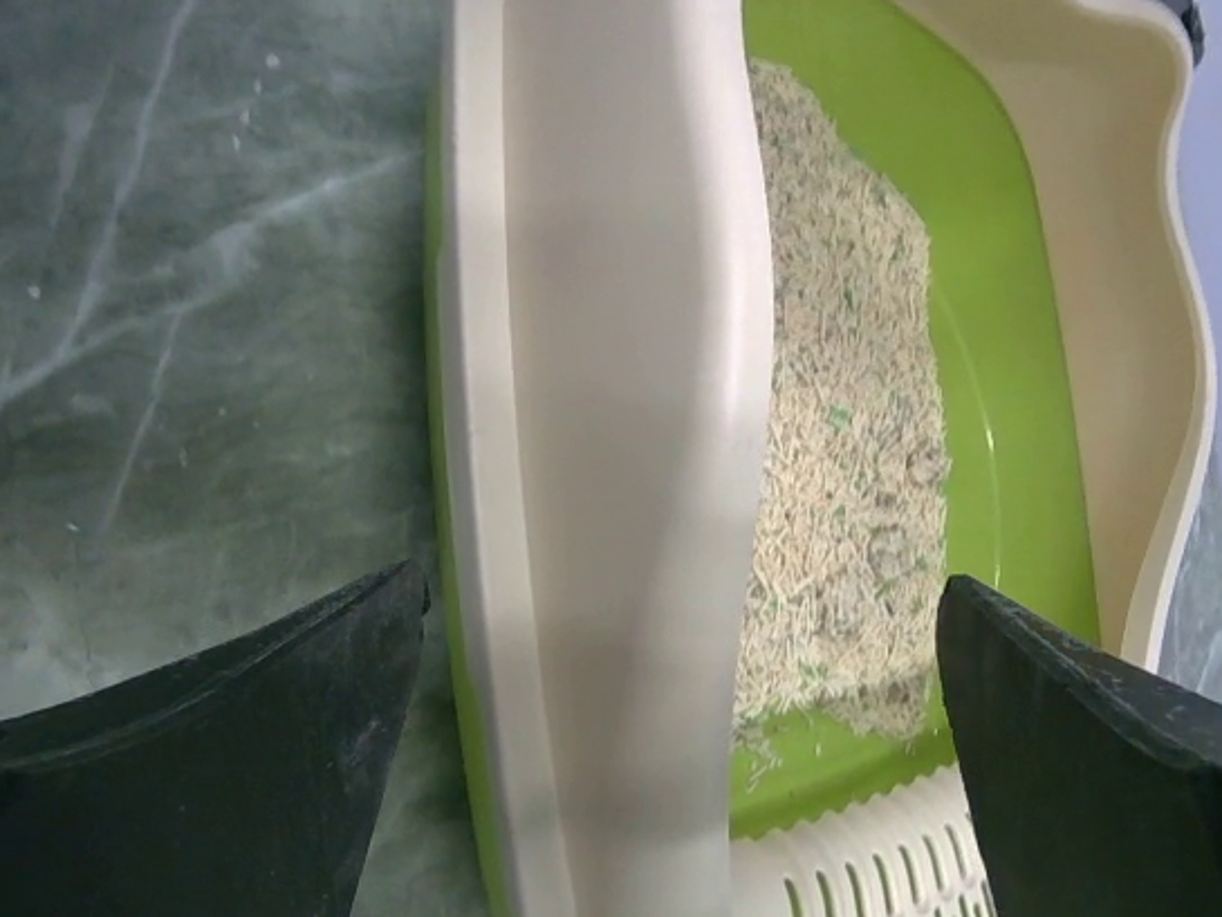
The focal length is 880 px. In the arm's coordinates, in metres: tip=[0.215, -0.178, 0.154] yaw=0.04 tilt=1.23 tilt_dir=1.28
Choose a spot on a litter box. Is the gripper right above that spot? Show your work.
Litter box: pixel (669, 871)
Spot straight below the gripper: (513, 605)
Offset right in the picture ≈ 0.029 m
Offset up in the picture ≈ -0.055 m
Picture right, in the arm's axes = (cos(yaw), sin(yaw)) = (cos(0.04), sin(0.04)) = (0.999, 0.040)
Picture up, in the arm's axes = (-sin(yaw), cos(yaw)) = (-0.040, 0.999)
Move = offset right × picture right + offset up × picture up = 0.029 × (0.999, 0.040) + (-0.055) × (-0.040, 0.999) = (0.031, -0.054) m
Goal = tip + move = (0.215, -0.178) + (0.031, -0.054) = (0.246, -0.232) m
Length of the move = √(0.031² + (-0.054)²) = 0.062 m
Lined up (within 0.02 m)? 0.062 ≥ 0.02, so no
